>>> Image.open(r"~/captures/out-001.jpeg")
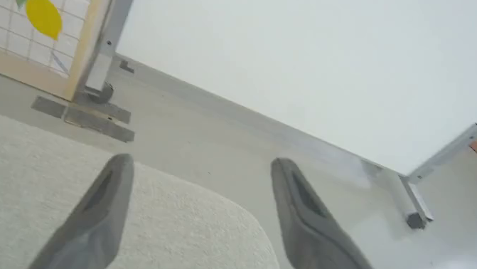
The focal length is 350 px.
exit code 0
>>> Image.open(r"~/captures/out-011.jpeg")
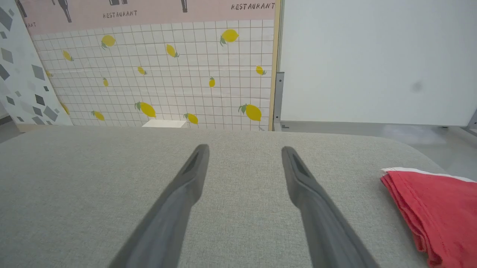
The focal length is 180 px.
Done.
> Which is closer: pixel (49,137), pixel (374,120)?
pixel (49,137)
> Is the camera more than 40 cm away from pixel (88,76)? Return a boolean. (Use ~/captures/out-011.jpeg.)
True
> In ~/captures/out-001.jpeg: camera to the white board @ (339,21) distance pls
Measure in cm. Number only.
96.1
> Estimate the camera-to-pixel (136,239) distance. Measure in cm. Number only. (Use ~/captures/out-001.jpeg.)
30.1
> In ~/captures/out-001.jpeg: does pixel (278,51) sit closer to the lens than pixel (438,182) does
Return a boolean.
True
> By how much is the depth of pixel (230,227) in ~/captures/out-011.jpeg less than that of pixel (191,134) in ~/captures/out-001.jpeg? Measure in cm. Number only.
75.0
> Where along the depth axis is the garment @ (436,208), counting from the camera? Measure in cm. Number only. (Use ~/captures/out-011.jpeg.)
20.7
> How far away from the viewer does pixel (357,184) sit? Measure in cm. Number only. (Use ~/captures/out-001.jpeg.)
125.0
